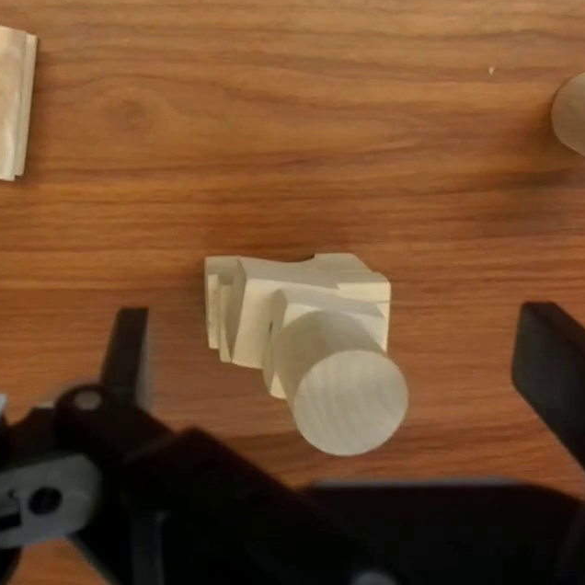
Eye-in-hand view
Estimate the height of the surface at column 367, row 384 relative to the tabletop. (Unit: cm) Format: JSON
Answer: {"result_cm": 12}
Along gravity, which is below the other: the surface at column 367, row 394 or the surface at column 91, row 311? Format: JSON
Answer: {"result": "surface at column 91, row 311"}
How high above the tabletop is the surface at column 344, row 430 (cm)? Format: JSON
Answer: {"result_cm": 12}
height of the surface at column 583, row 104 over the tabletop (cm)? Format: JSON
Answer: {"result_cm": 2}
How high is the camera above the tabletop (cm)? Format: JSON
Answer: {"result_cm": 27}
